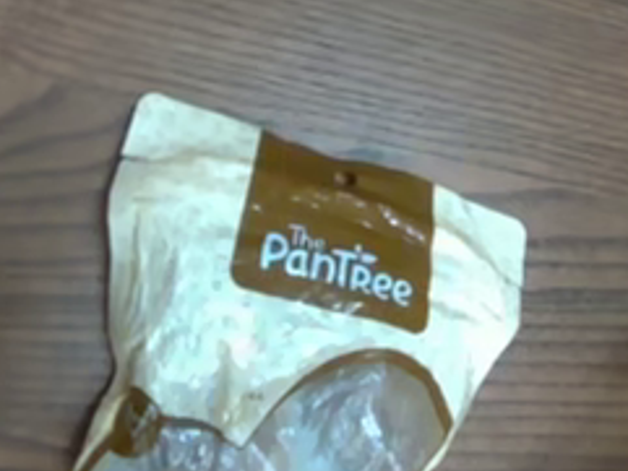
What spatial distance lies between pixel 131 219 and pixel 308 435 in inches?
3.57

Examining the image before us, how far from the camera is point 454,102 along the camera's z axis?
33.3 cm

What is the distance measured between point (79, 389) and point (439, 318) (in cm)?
12.6

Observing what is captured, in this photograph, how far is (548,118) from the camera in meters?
0.342

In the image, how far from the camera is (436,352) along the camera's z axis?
0.289 meters

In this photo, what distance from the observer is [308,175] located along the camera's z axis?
0.301 m

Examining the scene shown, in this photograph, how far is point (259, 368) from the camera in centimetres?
26.9

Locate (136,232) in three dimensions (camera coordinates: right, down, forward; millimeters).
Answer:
(-57, -1, 278)

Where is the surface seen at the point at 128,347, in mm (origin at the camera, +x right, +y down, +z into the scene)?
(-60, 37, 277)

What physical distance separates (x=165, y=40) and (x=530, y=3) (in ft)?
0.486

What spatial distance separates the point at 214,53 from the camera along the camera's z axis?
31.4cm

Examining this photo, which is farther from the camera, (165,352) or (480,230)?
(480,230)

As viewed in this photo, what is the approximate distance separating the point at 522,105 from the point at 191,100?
132mm

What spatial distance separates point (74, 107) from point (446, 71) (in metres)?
0.142

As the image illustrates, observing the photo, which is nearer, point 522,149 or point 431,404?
point 431,404

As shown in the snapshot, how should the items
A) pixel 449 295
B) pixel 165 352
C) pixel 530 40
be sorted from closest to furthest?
pixel 165 352 → pixel 449 295 → pixel 530 40

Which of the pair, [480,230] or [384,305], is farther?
[480,230]

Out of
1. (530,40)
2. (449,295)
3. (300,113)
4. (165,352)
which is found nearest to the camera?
(165,352)

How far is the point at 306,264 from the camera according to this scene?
0.281 m

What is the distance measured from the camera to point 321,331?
0.274 metres

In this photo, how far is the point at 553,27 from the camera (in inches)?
13.63

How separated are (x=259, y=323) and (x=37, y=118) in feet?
0.354

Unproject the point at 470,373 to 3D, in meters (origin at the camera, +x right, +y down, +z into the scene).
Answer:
(0.057, 0.050, 0.305)
